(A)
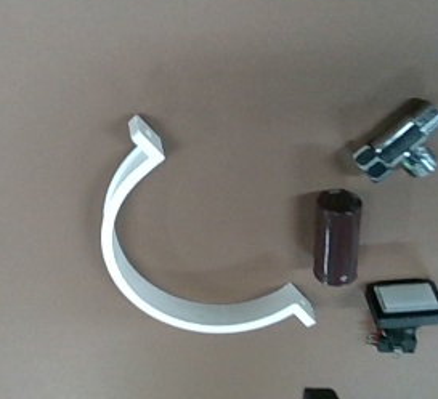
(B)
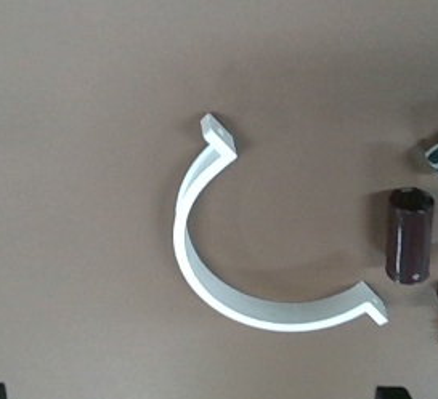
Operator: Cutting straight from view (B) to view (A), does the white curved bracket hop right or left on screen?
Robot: left
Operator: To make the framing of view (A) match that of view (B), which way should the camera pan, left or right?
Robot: left
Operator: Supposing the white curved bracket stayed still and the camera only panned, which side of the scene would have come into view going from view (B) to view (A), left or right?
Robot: right
